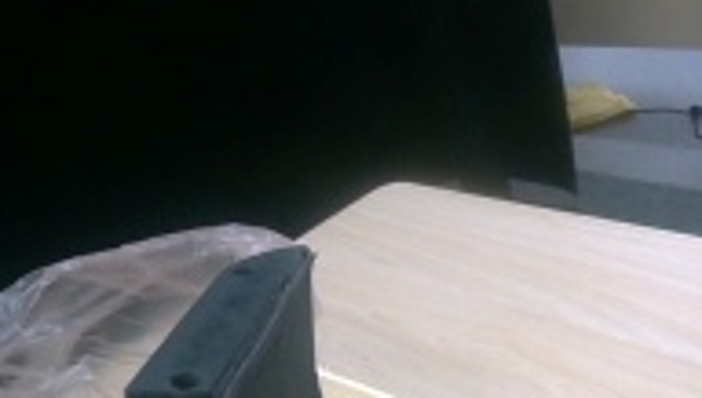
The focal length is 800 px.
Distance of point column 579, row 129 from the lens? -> 231.6 cm
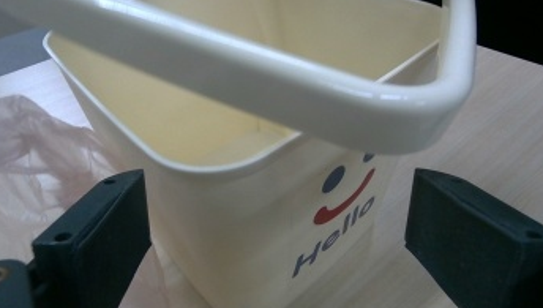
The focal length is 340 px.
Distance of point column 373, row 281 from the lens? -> 22.4 cm
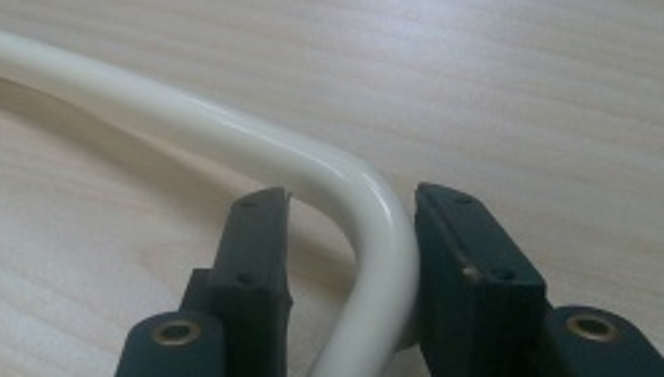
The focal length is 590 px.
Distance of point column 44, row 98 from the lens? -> 15.8 cm
